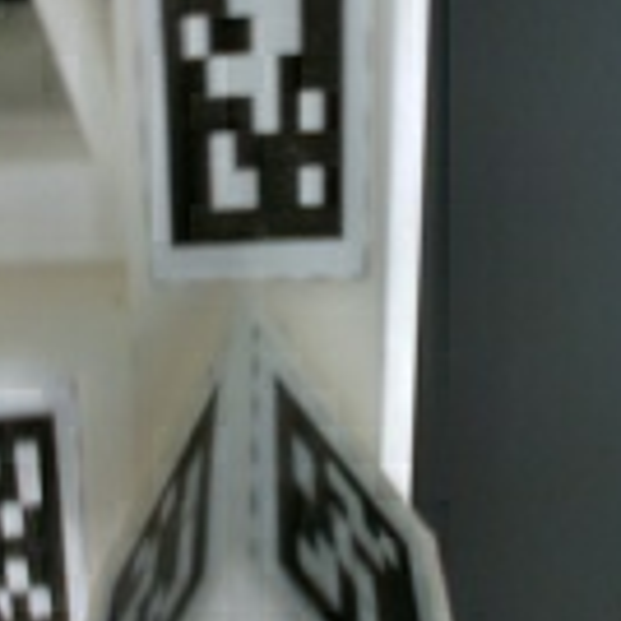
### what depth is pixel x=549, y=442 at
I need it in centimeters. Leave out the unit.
21.6

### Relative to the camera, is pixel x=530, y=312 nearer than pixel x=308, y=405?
no

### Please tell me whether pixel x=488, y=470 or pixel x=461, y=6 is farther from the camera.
pixel x=488, y=470

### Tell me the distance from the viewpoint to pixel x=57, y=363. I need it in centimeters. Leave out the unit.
8.9

